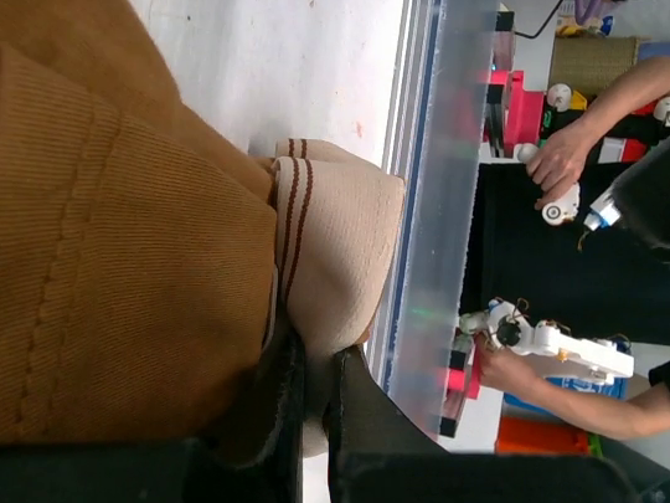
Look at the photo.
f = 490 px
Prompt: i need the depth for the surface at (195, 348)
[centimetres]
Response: 9.6 centimetres, roughly.

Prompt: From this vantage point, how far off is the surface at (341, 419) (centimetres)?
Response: Looks like 8.1 centimetres.

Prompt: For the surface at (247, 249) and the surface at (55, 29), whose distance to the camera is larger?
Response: That's the surface at (247, 249).

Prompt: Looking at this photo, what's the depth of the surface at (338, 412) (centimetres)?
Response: Its depth is about 8.7 centimetres.

